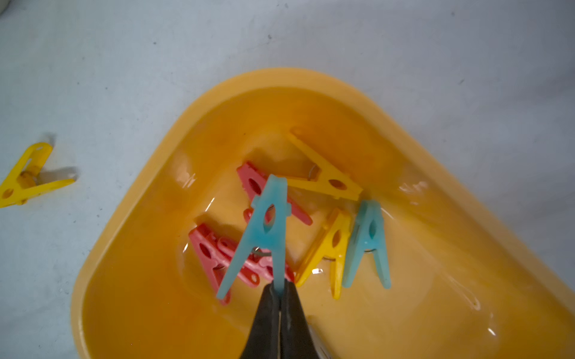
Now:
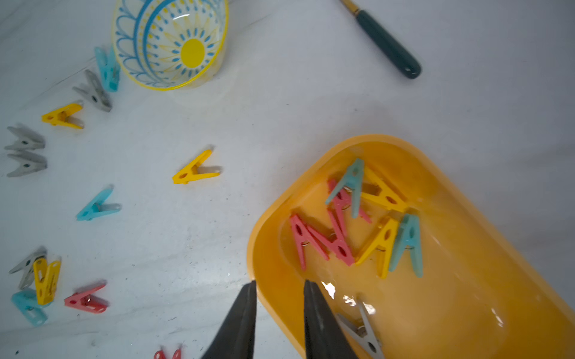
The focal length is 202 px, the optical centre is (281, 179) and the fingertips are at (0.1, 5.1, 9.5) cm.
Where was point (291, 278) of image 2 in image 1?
[209, 317]
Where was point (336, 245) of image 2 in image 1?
[264, 265]
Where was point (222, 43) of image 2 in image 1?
out of view
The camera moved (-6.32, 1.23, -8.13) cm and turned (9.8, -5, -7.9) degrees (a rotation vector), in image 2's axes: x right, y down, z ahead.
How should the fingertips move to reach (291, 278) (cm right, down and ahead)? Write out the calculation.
In image 1: (209, 317)
Lens distortion: small
With the camera's turn undone = (209, 317) rotated by (-9.8, 5, 7.9) degrees = (197, 357)
Parallax in x = 197 - 291 = -94 px
Pixels from centre = 197 - 281 = -84 px
Depth = (focal length * move right - pixels from centre * move ahead) / parallax = (202 * (-6.32) - (-84) * (-8.13)) / (-94) = (-1276.64 - 682.92) / (-94) = -1959.56 / (-94) = 20.8 cm
Right of the camera: about 1.1 cm
Down from the camera: about 9.6 cm
Offset = (right, down, depth) - fingertips = (1.1, 9.6, 20.8) - (0.1, 5.1, 9.5) = (1.0, 4.5, 11.3) cm
Between the fingers? no
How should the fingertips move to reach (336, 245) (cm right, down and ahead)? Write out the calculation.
In image 1: (264, 265)
Lens distortion: small
With the camera's turn undone = (264, 265) rotated by (-9.8, 5, 7.9) degrees = (266, 306)
Parallax in x = 266 - 336 = -70 px
Pixels from centre = 266 - 281 = -15 px
Depth = (focal length * move right - pixels from centre * move ahead) / parallax = (202 * (-6.32) - (-15) * (-8.13)) / (-70) = (-1276.64 - 121.95) / (-70) = -1398.59 / (-70) = 20.0 cm
Right of the camera: about 5.5 cm
Down from the camera: about 6.1 cm
Offset = (right, down, depth) - fingertips = (5.5, 6.1, 20.0) - (0.1, 5.1, 9.5) = (5.4, 1.0, 10.5) cm
Between the fingers? no
